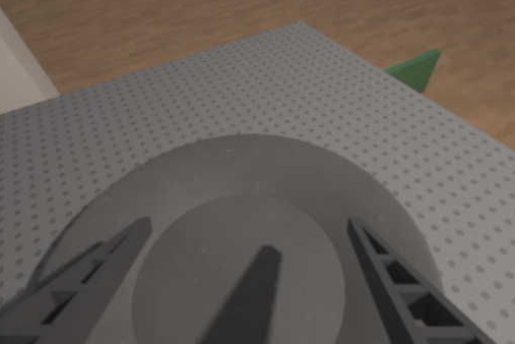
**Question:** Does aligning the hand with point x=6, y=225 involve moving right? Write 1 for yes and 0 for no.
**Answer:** 0

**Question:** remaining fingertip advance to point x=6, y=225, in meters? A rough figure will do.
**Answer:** 0.05 m.

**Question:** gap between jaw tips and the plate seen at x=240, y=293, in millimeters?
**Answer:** 44 mm.

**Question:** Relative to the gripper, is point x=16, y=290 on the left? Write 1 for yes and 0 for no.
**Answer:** 1

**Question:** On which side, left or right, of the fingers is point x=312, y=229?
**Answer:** Right.

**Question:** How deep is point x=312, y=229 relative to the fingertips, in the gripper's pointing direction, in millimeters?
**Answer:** 35 mm.

